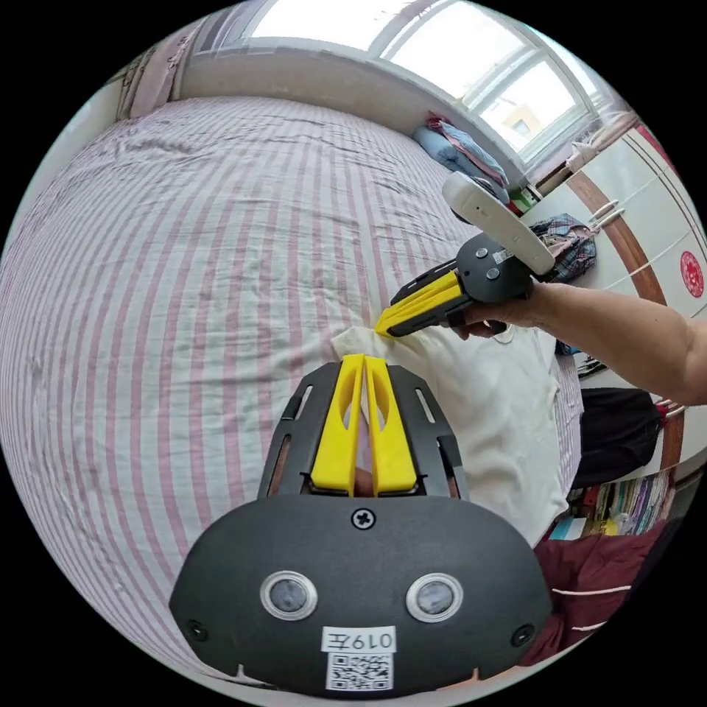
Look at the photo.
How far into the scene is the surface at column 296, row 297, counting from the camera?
31.1 centimeters
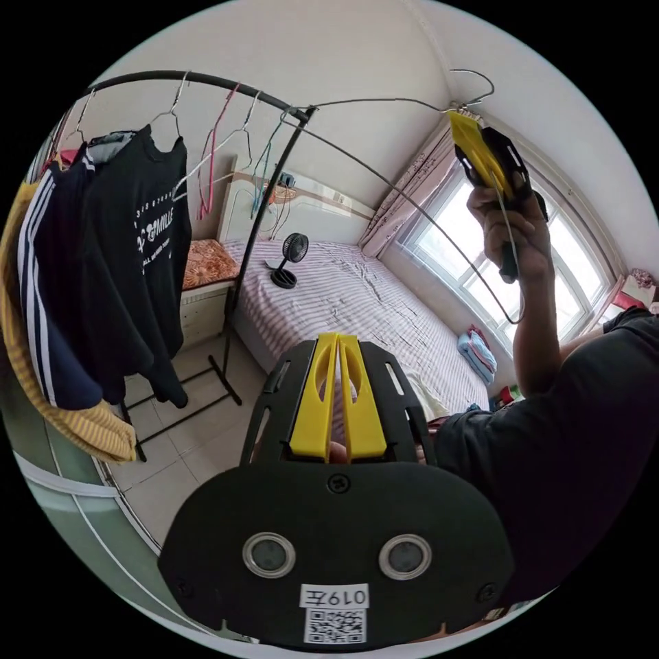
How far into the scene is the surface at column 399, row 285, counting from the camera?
293.6 centimeters
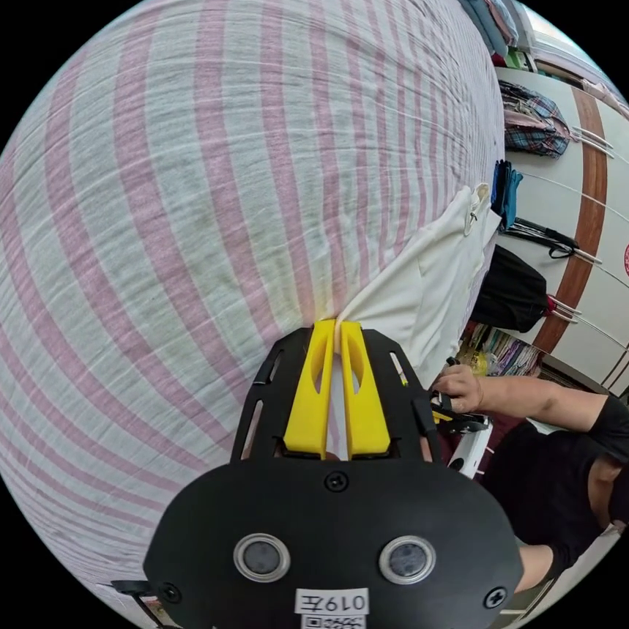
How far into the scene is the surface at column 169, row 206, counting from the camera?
9.0 centimeters
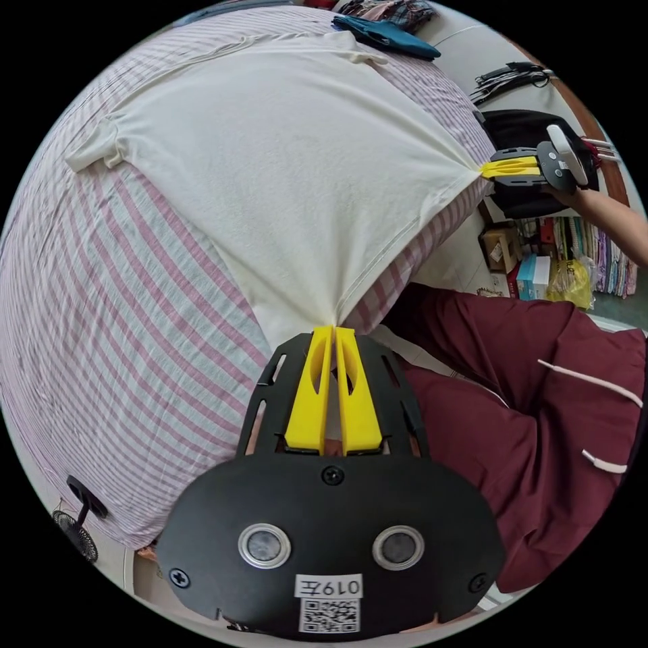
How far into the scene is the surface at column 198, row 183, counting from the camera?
19.6 centimeters
